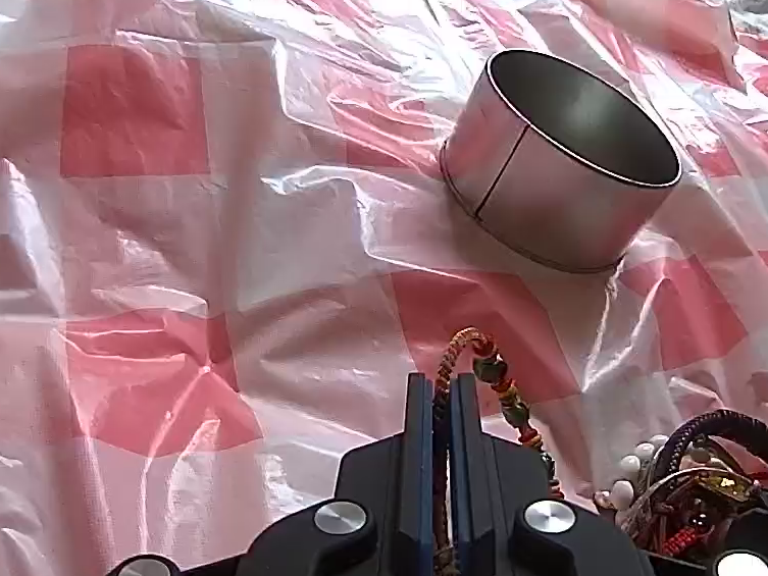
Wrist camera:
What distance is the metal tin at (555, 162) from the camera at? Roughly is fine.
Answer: About 23 centimetres from the camera.
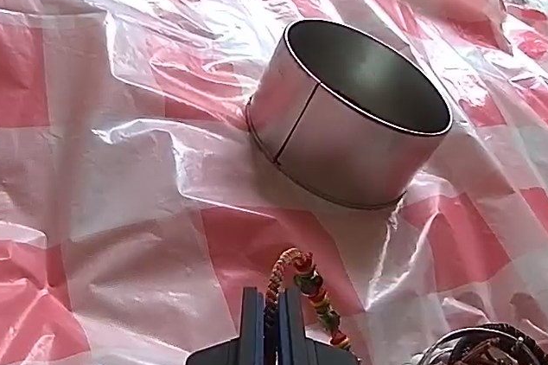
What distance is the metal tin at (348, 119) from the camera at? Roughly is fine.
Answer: About 23 centimetres from the camera.
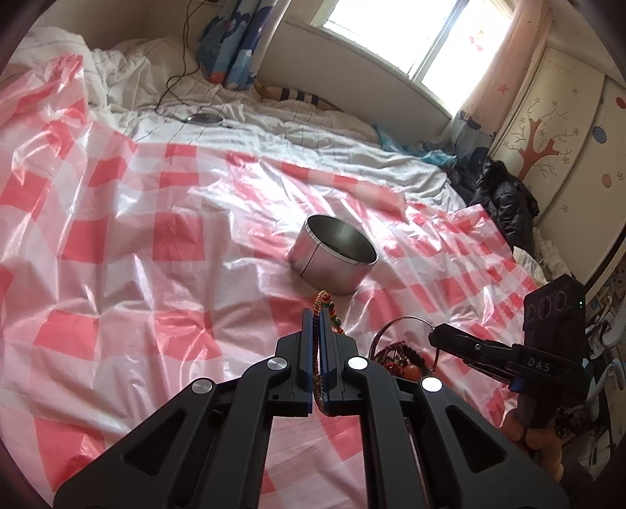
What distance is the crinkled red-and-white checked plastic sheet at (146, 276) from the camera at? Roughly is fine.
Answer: About 18 centimetres from the camera.
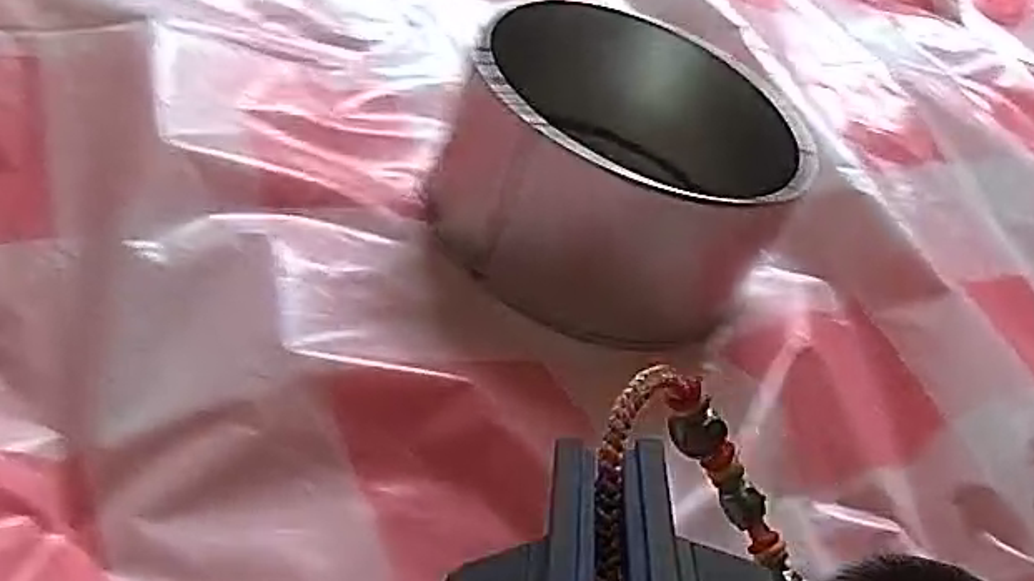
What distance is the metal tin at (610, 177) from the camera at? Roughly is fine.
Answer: About 24 centimetres from the camera.
